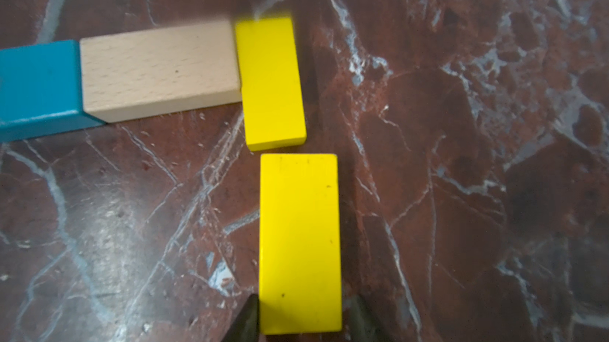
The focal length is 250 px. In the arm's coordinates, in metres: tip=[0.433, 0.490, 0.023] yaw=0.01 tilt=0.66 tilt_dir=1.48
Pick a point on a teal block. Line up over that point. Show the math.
Teal block: pixel (18, 85)
Where the gripper would land: (306, 304)
Error right in the picture ≈ -0.110 m
Error up in the picture ≈ 0.075 m
Picture right, in the arm's axes = (cos(yaw), sin(yaw)) = (cos(0.01), sin(0.01)) = (1.000, 0.010)
Picture up, in the arm's axes = (-sin(yaw), cos(yaw)) = (-0.010, 1.000)
Move = error right · picture right + error up · picture up = -0.110 · (1.000, 0.010) + 0.075 · (-0.010, 1.000) = (-0.111, 0.074) m
Goal = tip + move = (0.433, 0.490) + (-0.111, 0.074) = (0.322, 0.564) m
Distance to move = √((-0.111)² + 0.074²) = 0.133 m
Lined up before moving (within 0.02 m)? 0.133 ≥ 0.02, so no
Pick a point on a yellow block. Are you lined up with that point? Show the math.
Yellow block: pixel (299, 254)
Where the gripper would land: (306, 304)
Error right in the picture ≈ -0.003 m
Error up in the picture ≈ 0.018 m
Picture right, in the arm's axes = (cos(yaw), sin(yaw)) = (cos(0.01), sin(0.01)) = (1.000, 0.010)
Picture up, in the arm's axes = (-sin(yaw), cos(yaw)) = (-0.010, 1.000)
Move = error right · picture right + error up · picture up = -0.003 · (1.000, 0.010) + 0.018 · (-0.010, 1.000) = (-0.003, 0.018) m
Goal = tip + move = (0.433, 0.490) + (-0.003, 0.018) = (0.430, 0.508) m
Distance to move = √((-0.003)² + 0.018²) = 0.018 m
Lined up (within 0.02 m)? 0.018 < 0.02, so yes
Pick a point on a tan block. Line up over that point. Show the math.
Tan block: pixel (166, 70)
Where the gripper would land: (306, 304)
Error right in the picture ≈ -0.056 m
Error up in the picture ≈ 0.084 m
Picture right, in the arm's axes = (cos(yaw), sin(yaw)) = (cos(0.01), sin(0.01)) = (1.000, 0.010)
Picture up, in the arm's axes = (-sin(yaw), cos(yaw)) = (-0.010, 1.000)
Move = error right · picture right + error up · picture up = -0.056 · (1.000, 0.010) + 0.084 · (-0.010, 1.000) = (-0.057, 0.083) m
Goal = tip + move = (0.433, 0.490) + (-0.057, 0.083) = (0.376, 0.573) m
Distance to move = √((-0.057)² + 0.083²) = 0.101 m
Lined up before moving (within 0.02 m)? 0.101 ≥ 0.02, so no
